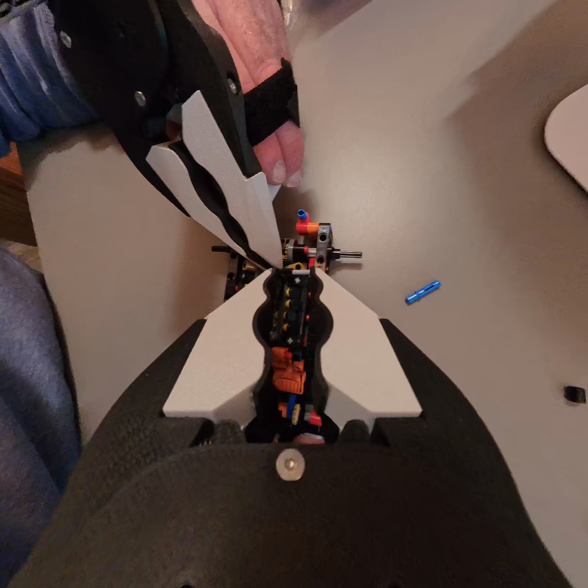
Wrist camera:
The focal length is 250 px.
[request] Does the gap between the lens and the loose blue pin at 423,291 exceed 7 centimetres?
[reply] yes
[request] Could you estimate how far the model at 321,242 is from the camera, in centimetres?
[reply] 17.0 centimetres
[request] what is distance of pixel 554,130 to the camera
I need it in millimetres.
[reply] 159 millimetres
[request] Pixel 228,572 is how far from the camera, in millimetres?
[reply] 37 millimetres
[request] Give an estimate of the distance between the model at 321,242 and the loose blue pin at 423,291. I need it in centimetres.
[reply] 7.7 centimetres
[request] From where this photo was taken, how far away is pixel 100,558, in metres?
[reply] 0.038 metres
